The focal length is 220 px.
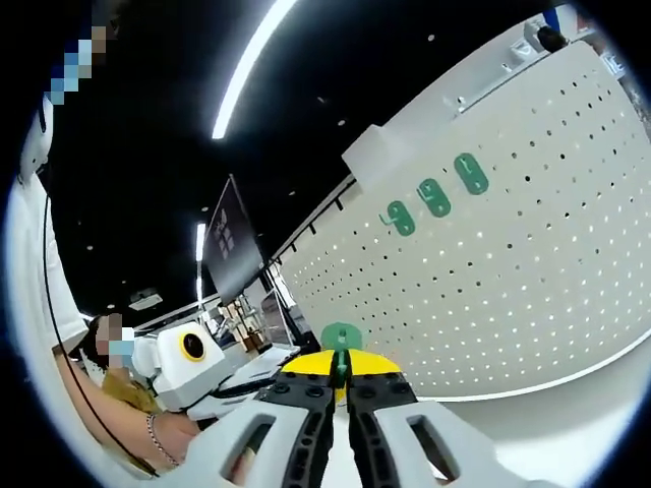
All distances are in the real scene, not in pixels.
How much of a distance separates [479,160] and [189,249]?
425.5 centimetres

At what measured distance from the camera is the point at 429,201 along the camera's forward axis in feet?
0.73

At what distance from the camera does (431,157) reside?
0.20 meters

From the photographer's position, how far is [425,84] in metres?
2.06

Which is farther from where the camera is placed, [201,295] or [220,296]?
[201,295]

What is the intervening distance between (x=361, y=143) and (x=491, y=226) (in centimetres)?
302.2

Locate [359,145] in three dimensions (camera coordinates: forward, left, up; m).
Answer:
(2.827, -0.317, 1.497)

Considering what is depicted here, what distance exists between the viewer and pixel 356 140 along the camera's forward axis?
2855mm

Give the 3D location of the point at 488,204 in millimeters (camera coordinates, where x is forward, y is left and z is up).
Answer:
(177, -154, 46)

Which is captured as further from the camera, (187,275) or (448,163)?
(187,275)

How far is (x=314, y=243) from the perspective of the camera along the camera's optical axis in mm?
383

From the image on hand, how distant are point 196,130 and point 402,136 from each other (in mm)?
2487

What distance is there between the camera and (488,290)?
19.9 centimetres

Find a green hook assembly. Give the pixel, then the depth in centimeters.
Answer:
(341,338), 12.4 centimeters

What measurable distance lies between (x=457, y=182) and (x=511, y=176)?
6.2 cm

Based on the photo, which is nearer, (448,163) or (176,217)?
(448,163)

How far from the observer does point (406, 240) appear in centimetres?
25.9

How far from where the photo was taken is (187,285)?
4.43 meters

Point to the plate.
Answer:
[529,253]
